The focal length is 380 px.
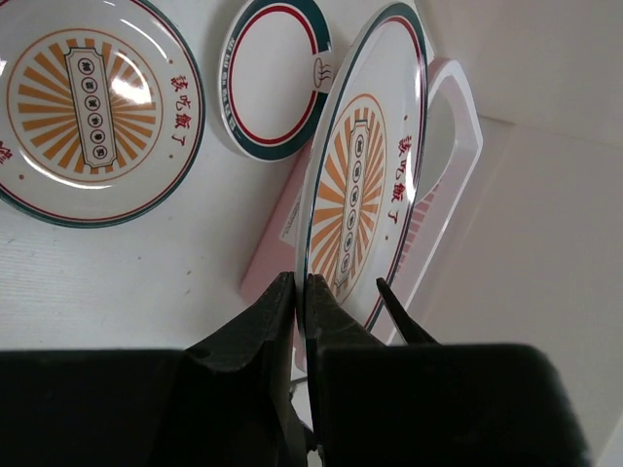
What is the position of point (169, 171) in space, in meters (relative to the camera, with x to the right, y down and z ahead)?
(-0.134, -0.062, 0.351)

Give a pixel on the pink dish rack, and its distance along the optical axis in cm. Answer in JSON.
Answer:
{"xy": [465, 156], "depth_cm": 66.3}

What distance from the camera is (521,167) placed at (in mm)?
856

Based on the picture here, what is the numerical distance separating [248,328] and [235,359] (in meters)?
0.021

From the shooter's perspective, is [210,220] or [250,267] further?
[250,267]

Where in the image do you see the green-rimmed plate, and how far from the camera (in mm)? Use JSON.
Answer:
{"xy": [275, 78], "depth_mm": 417}

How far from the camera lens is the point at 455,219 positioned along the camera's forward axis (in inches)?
35.79

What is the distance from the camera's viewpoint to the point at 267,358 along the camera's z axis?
71 mm

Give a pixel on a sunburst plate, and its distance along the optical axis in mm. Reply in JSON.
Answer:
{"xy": [365, 195], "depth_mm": 189}

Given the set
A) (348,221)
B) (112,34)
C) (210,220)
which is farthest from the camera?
(210,220)

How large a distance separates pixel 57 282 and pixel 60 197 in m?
0.078

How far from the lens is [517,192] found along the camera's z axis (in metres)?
0.853

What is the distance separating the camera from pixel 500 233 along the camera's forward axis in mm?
856

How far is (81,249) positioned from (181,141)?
128 millimetres

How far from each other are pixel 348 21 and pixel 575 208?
0.631 m

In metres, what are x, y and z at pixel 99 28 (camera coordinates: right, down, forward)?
(-0.152, -0.149, 0.266)

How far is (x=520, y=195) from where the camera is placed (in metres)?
0.849

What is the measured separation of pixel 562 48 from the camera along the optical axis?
567mm

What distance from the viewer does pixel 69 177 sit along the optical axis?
290 millimetres
